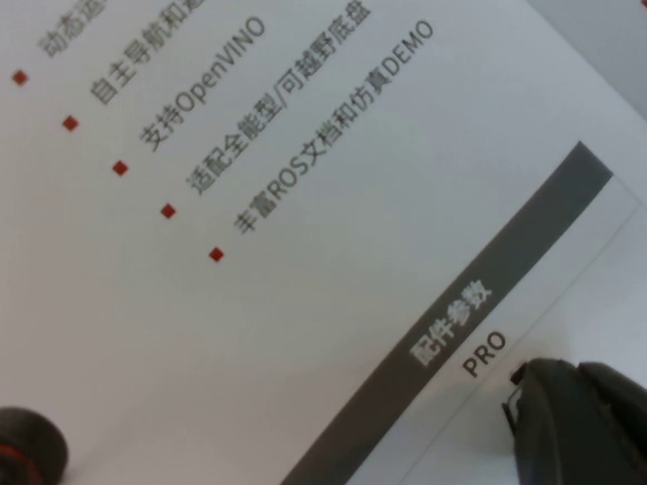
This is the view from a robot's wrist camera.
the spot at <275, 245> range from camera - 12.4 cm
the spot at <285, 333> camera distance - 12.3 cm
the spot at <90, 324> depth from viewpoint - 11.8 cm
